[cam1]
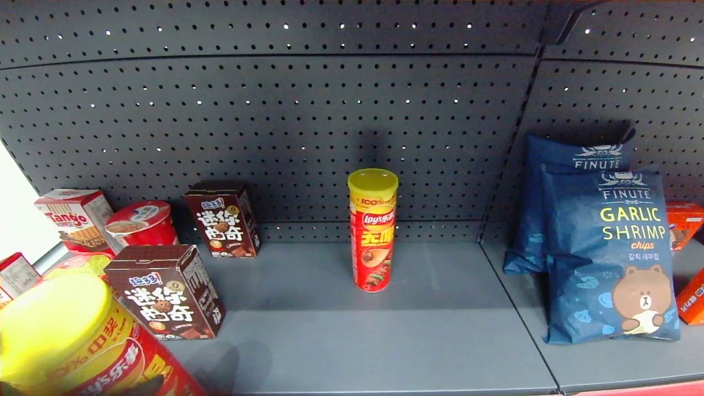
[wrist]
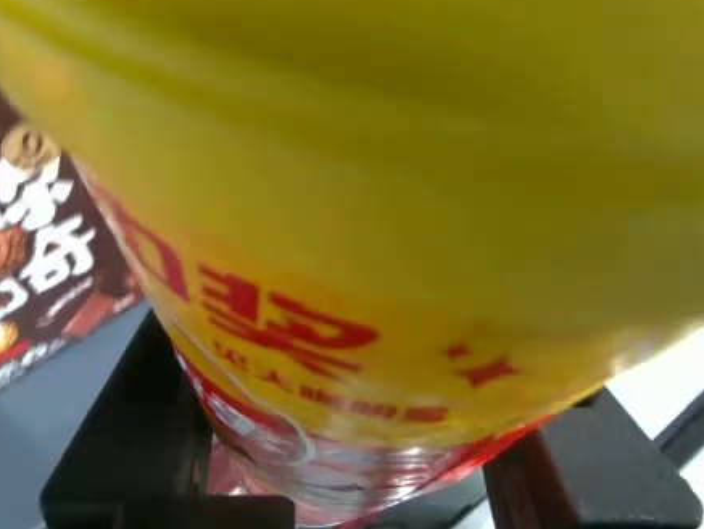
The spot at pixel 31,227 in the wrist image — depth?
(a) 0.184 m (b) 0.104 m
(a)
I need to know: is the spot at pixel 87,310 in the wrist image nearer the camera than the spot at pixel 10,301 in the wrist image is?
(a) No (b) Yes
(a)
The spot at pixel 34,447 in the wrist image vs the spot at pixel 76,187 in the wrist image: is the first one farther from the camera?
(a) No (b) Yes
(b)
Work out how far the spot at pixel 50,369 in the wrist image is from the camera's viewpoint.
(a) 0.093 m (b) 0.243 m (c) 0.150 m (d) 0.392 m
(b)
